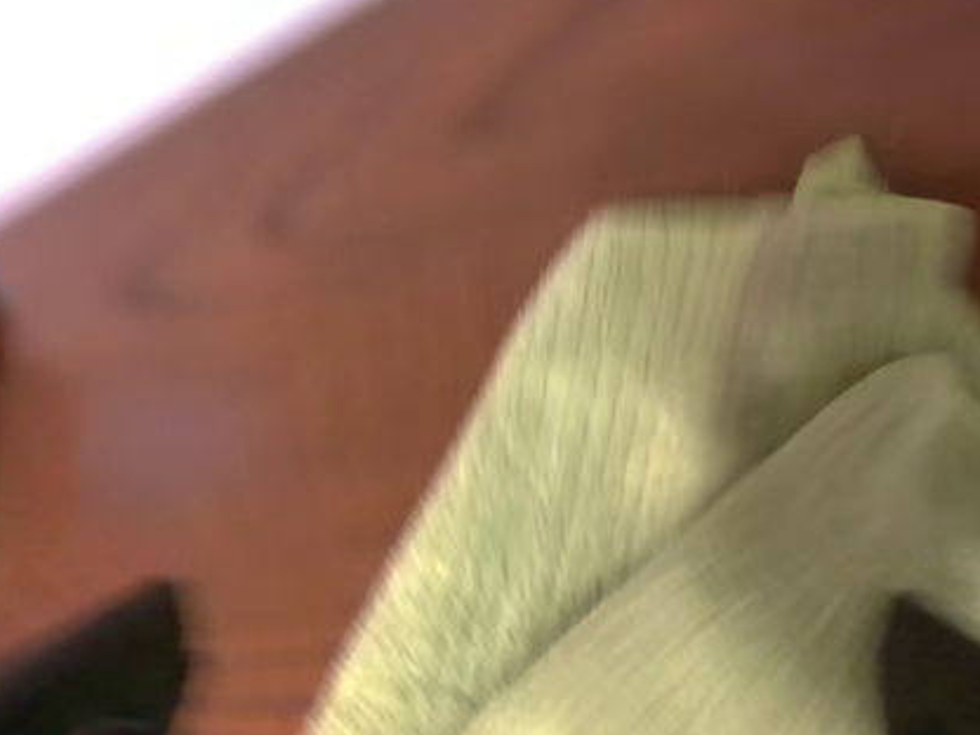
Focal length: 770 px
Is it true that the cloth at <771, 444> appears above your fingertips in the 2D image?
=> Yes.
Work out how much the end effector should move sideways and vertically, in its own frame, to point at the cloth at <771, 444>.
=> 6.5 cm to the right and 3.3 cm down.
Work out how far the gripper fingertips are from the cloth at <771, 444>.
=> About 12.9 cm.
